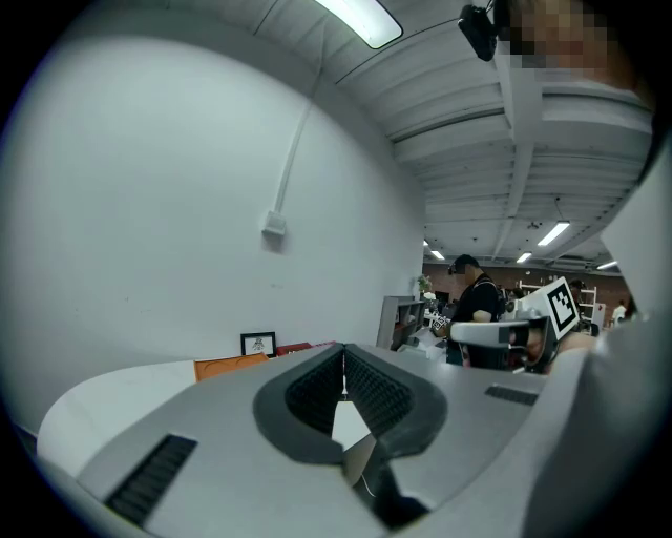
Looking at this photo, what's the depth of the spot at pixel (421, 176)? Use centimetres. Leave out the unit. 177.1
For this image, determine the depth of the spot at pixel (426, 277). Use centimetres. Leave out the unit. 172.5
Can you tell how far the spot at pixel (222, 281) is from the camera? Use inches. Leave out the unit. 20.7
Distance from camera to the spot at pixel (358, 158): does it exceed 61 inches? No
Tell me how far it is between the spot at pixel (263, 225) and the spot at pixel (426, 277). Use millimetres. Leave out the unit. 1782
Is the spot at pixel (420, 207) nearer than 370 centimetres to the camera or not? Yes
